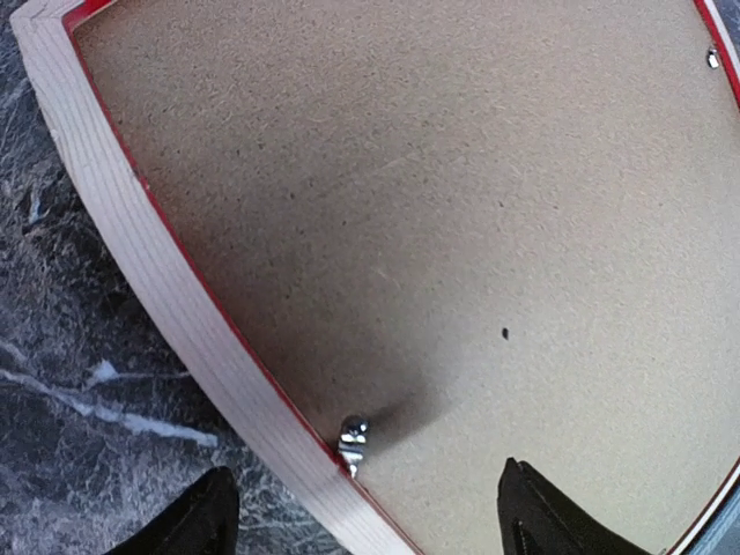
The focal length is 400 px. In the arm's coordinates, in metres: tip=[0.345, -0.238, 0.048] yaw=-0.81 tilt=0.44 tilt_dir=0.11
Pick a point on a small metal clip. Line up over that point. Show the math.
Small metal clip: pixel (353, 434)
Where the gripper would land: (351, 454)
Gap right in the picture ≈ 0.001 m
Gap up in the picture ≈ 0.007 m
Picture right, in the arm's axes = (cos(yaw), sin(yaw)) = (cos(-0.81), sin(-0.81)) = (0.689, -0.724)
Picture up, in the arm's axes = (-sin(yaw), cos(yaw)) = (0.724, 0.689)
Move = gap right * picture right + gap up * picture up = 0.001 * (0.689, -0.724) + 0.007 * (0.724, 0.689) = (0.006, 0.004) m
New position = tip + move = (0.345, -0.238) + (0.006, 0.004) = (0.351, -0.234) m
Length of the move = sqrt(0.006^2 + 0.004^2) = 0.007 m
Lined up already (within 0.02 m)? 0.007 < 0.02, so yes
